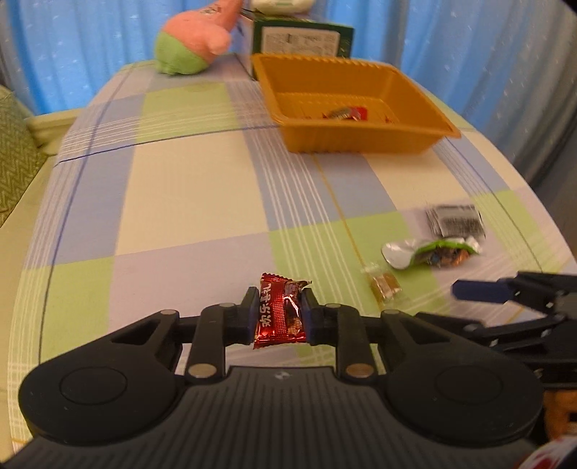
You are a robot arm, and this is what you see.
Find which of the red-wrapped snack near (346, 112) and the green box near (300, 39) lies farther from the camera.
The green box.
For this image, determine the depth of the pink-and-green plush near (191, 46). Round it.
~0.40 metres.
Guess how far the surface at (185, 326) is from the lens. Round it.
~0.09 metres.
How far away from the viewer does the orange tray near (353, 141) sit? Round it.
~0.31 metres.
Tell me the distance from the viewpoint to the red foil candy near (277, 317). Round it.
~0.14 metres.
Could you work out the distance between the pink-and-green plush near (191, 46) and the red-wrapped snack near (346, 112)? Round it.
~0.33 metres.
Along the viewing direction, how far away is the surface at (372, 139)? Round it.
~0.31 metres.
When you look at this picture and think about how far things are from the camera, which would you say is nearer, the surface at (360, 39) or the surface at (491, 249)?
The surface at (491, 249).
